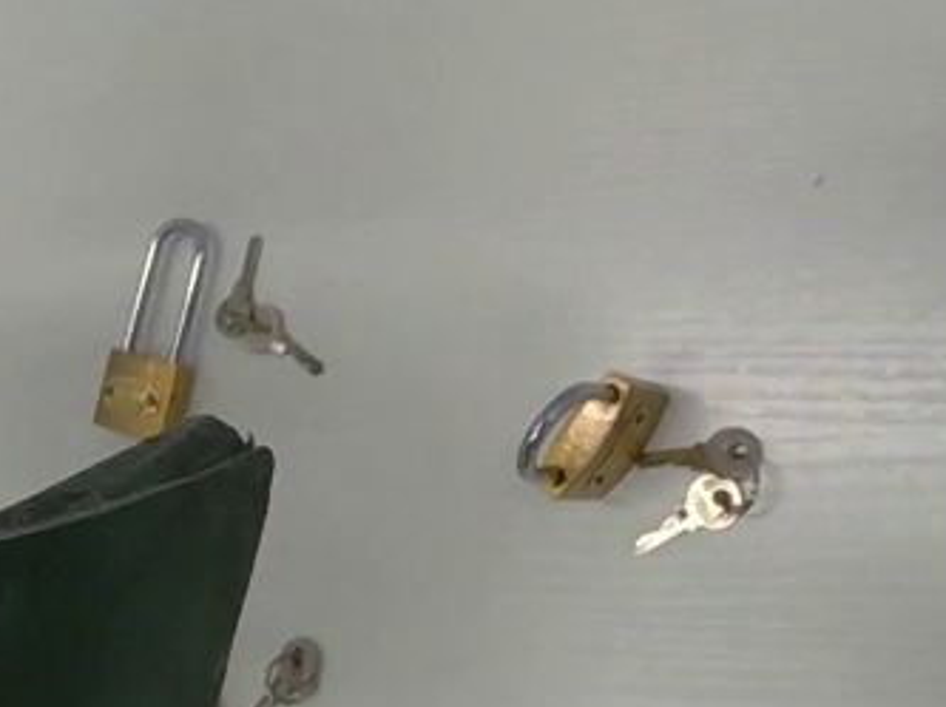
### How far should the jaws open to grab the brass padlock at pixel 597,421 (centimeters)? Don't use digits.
three centimetres

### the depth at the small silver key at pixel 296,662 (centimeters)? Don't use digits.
thirty-eight centimetres

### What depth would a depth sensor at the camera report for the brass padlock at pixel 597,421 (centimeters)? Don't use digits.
thirty-three centimetres

